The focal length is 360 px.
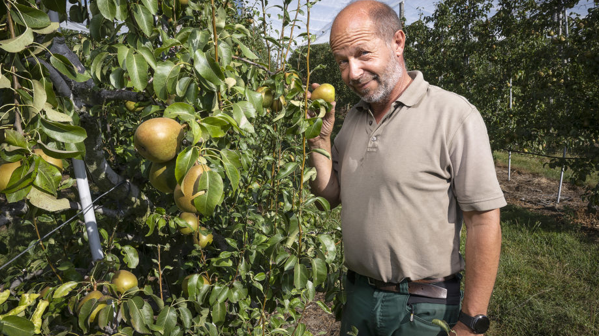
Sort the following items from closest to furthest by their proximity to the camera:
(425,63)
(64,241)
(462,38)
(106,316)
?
(106,316), (64,241), (462,38), (425,63)

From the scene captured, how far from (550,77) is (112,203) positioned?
17.4ft

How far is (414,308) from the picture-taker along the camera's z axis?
142 cm

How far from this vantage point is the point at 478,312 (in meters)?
1.35

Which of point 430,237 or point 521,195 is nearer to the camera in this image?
point 430,237

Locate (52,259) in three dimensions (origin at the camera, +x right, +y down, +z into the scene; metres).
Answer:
(-1.94, 0.72, 2.76)

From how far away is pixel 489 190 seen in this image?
131 cm

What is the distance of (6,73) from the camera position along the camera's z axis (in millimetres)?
864

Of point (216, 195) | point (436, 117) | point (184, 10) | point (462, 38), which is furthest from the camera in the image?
point (462, 38)

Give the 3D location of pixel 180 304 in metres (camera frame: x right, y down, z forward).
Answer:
(-0.41, 0.47, 1.21)

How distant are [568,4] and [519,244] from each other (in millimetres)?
2878

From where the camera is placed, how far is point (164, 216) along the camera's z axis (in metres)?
1.51

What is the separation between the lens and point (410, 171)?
141 centimetres

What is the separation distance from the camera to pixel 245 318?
1319 millimetres

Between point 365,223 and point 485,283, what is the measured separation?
19.4 inches

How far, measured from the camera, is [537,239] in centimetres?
428

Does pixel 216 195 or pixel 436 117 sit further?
pixel 436 117

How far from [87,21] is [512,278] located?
386 cm

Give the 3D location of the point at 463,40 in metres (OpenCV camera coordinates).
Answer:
(2.76, -2.15, 6.06)

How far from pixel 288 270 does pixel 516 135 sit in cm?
482

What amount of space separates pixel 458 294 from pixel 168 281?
5.43ft

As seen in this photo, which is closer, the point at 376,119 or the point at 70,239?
the point at 376,119

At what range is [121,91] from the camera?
1315 millimetres
